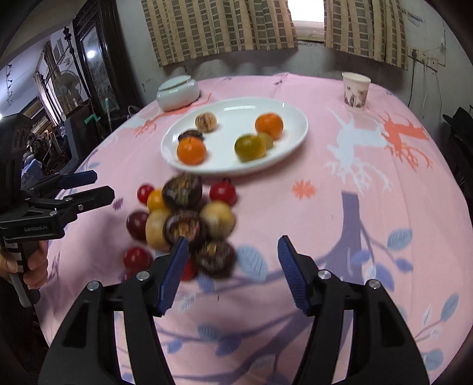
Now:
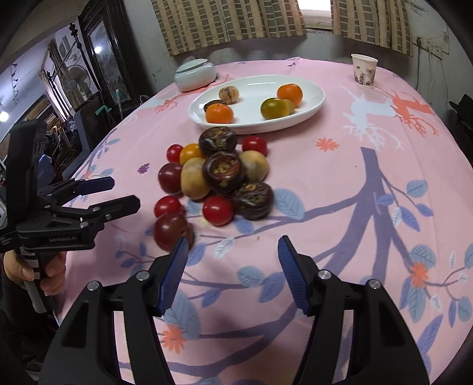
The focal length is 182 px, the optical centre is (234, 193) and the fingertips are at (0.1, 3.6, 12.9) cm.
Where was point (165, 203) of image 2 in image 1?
[133, 254]
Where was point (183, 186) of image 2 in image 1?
[148, 241]
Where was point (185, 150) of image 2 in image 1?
[153, 194]
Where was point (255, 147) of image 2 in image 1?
[223, 196]
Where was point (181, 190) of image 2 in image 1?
[147, 243]
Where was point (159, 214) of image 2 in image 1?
[128, 265]
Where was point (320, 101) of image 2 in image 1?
[302, 134]
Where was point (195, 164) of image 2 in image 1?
[158, 220]
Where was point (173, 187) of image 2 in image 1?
[140, 237]
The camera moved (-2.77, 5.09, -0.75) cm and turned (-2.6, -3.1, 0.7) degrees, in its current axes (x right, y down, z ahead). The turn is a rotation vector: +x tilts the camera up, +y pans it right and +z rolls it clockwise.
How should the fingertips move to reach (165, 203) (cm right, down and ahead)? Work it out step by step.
Match in image 1: (133, 254)
Lens distortion: too large to triangulate
Depth by eye ≈ 18.7 cm
Right of the camera ≈ -7.4 cm
Down from the camera ≈ 1.0 cm
From the fingertips = (right, down, depth) − fingertips = (-7.4, 1.0, 18.7) − (0.1, 3.6, 12.9) = (-7.5, -2.6, 5.8) cm
Is that point where the fingertips would close? no
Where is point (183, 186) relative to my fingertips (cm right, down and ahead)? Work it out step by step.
Match in image 1: (148, 241)
Lens distortion: too large to triangulate
Depth by eye ≈ 18.9 cm
Right of the camera = (x − centre x) × depth / focal length = (183 − 234) × 18.9 / 182 = -5.3 cm
Down from the camera = (y − centre y) × depth / focal length = (186 − 193) × 18.9 / 182 = -0.7 cm
From the fingertips = (right, down, depth) − fingertips = (-5.3, -0.7, 18.9) − (0.1, 3.6, 12.9) = (-5.4, -4.3, 6.0) cm
Is that point where the fingertips would close? no
